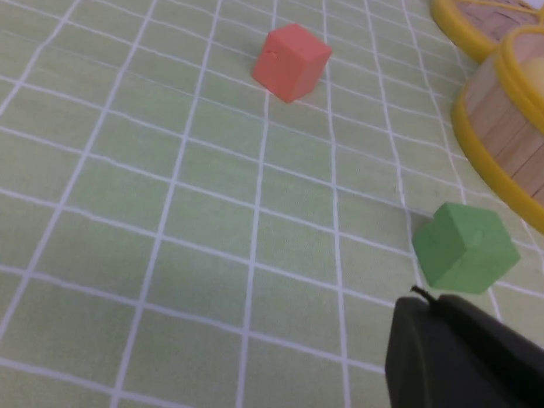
The width across the green cube at pixel (465, 250) works out to 0.05 metres.
The green cube at pixel (465, 250) is at a depth of 0.27 metres.
The real-world distance between the green cube at pixel (465, 250) and the basket at pixel (527, 146) is approximately 0.13 metres.
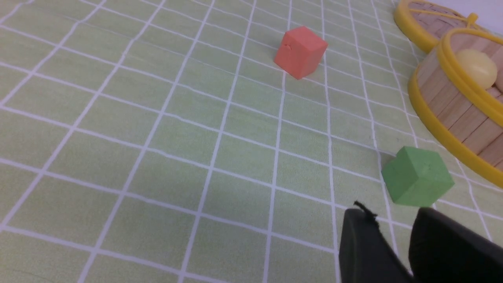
The basket at pixel (458, 109) is at a depth of 0.35 metres.
The real-world distance between the basket at pixel (458, 109) and the green cube at pixel (416, 176) is approximately 0.13 metres.
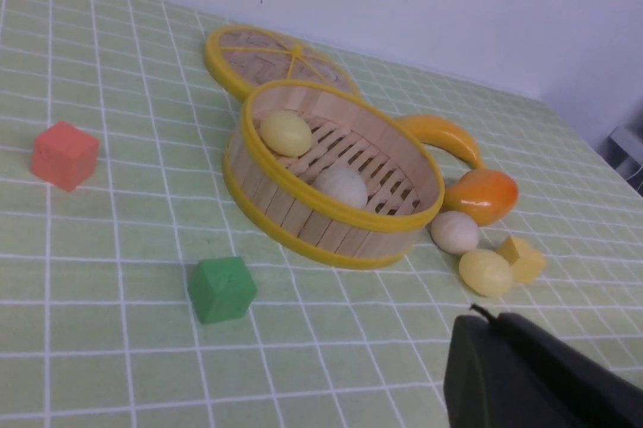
The basket at pixel (353, 238) is at a depth of 0.47 metres.
The real-world distance between the basket at pixel (353, 238) and the green cube at pixel (221, 283) is approximately 0.14 metres.
